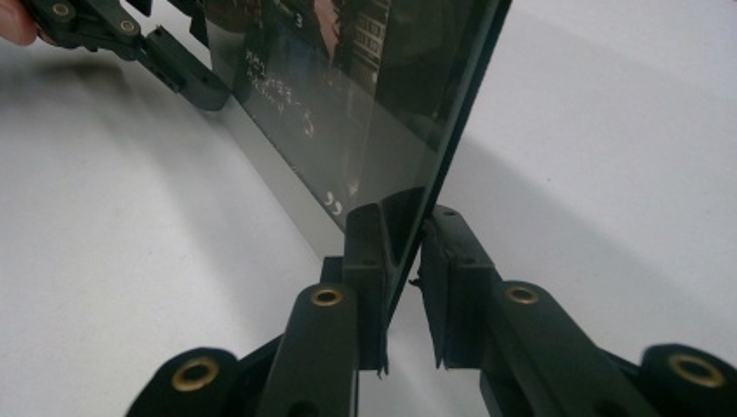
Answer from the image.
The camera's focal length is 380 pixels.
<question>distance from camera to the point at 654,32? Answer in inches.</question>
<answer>10</answer>
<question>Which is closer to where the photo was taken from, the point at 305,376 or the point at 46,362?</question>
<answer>point at 305,376</answer>
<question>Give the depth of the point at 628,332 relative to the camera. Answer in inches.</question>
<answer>5</answer>
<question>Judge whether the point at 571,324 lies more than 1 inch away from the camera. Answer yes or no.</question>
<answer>yes</answer>
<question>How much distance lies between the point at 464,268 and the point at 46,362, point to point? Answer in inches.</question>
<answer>6</answer>
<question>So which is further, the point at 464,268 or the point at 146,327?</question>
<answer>point at 146,327</answer>
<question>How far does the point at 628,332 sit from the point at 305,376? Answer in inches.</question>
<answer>5</answer>
